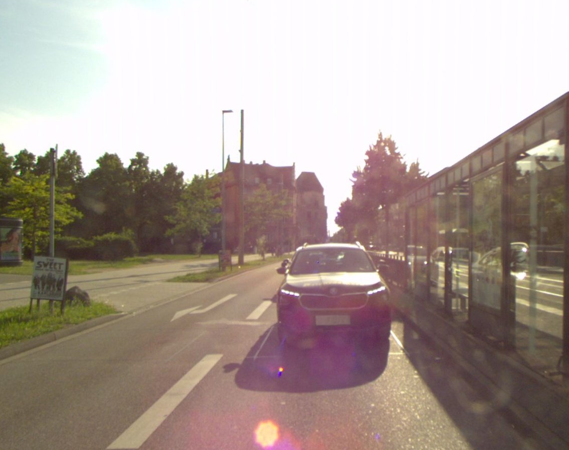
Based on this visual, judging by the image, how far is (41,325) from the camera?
9.22m

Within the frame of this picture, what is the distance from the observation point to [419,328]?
7757mm

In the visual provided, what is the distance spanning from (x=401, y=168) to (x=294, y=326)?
1361cm

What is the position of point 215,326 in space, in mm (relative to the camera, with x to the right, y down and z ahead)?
(-1354, 2122, 9489)

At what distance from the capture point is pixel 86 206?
52911 mm

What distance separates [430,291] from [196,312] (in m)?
5.75

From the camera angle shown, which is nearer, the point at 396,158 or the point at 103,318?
the point at 103,318

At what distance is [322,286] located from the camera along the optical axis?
6.97 m

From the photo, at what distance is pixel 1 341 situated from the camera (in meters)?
7.82

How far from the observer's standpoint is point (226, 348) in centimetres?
751

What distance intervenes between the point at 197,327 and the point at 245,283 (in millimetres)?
9833

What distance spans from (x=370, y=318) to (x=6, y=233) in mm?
24820

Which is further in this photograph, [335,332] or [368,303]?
[368,303]

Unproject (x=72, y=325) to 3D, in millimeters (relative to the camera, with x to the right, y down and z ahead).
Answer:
(-4082, 1998, 9314)

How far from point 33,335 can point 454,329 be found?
7.30 meters

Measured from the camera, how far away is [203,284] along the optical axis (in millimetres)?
19590

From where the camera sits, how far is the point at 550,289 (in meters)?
16.3

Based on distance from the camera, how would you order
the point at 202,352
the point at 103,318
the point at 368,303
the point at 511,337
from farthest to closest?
the point at 103,318, the point at 202,352, the point at 368,303, the point at 511,337

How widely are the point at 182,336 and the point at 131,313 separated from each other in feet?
12.1

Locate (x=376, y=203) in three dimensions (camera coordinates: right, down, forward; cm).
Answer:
(407, -89, 1950)

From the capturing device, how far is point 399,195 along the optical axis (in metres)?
19.2

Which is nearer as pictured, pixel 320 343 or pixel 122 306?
pixel 320 343

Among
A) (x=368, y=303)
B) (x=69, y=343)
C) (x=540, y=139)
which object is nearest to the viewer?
(x=540, y=139)
